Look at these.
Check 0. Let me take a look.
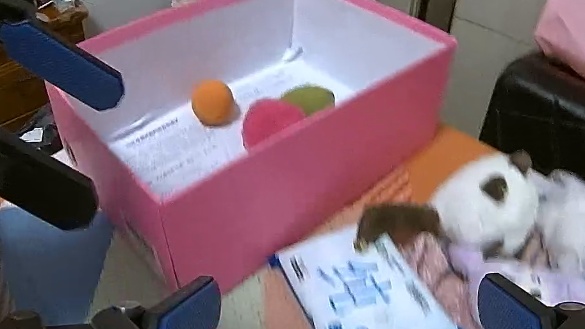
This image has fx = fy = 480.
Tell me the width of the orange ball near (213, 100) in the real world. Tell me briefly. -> The orange ball near (213, 100) is approximately 41 mm in width.
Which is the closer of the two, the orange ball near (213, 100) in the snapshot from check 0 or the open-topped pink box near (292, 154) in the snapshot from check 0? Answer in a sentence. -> Comparing how far the orange ball near (213, 100) in the snapshot from check 0 and the open-topped pink box near (292, 154) in the snapshot from check 0 are from the camera, the nearer is the open-topped pink box.
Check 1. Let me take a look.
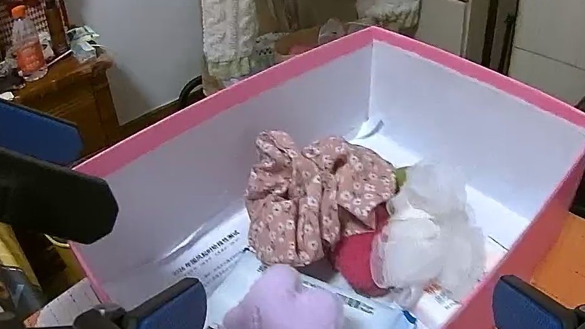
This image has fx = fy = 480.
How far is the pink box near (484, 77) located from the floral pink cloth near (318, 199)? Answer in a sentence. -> The segment joining the pink box near (484, 77) and the floral pink cloth near (318, 199) has a length of 156 mm.
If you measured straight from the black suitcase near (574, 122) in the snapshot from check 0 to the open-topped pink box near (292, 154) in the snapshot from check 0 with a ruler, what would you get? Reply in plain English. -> Straight-line distance, the black suitcase near (574, 122) in the snapshot from check 0 to the open-topped pink box near (292, 154) in the snapshot from check 0: 726 mm.
